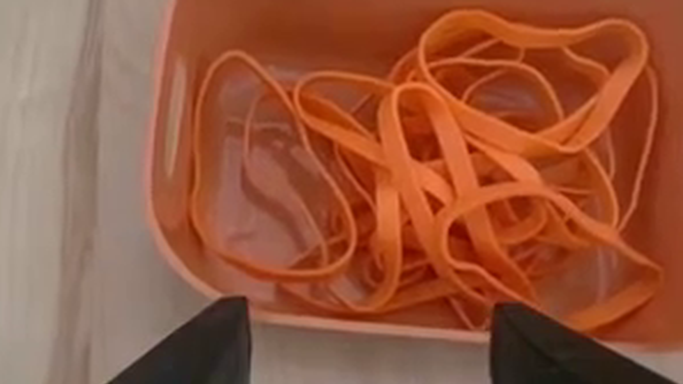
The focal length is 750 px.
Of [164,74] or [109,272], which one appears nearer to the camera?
[164,74]

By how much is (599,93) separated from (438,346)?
0.087 metres

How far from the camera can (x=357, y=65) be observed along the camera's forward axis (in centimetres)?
23.7

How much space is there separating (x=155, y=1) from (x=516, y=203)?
13.3 cm

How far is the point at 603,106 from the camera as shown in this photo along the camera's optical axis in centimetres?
21.4

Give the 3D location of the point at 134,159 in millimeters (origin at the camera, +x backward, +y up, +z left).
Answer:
(-225, 10, 63)

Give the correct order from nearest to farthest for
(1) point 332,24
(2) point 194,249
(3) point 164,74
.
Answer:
1. (3) point 164,74
2. (2) point 194,249
3. (1) point 332,24

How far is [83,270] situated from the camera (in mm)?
211

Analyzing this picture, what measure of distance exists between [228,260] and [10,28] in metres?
0.105

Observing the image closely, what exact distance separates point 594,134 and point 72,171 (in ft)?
0.498

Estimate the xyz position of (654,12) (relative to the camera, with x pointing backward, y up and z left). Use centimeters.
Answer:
(-21.7, 5.1, -8.8)

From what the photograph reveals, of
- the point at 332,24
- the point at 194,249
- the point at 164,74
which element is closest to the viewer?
the point at 164,74

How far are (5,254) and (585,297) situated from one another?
0.173 metres

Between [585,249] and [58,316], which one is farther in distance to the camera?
[585,249]

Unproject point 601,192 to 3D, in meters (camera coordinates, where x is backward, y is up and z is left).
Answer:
(-0.217, 0.000, -0.074)

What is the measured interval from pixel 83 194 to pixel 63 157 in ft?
0.044

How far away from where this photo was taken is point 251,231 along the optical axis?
0.721 feet

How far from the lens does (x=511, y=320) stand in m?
0.099

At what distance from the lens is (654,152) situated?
229 millimetres

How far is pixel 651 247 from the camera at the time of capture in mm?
226

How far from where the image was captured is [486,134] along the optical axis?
20.6 centimetres

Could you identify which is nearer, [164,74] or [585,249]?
[164,74]

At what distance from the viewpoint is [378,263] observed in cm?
20.7
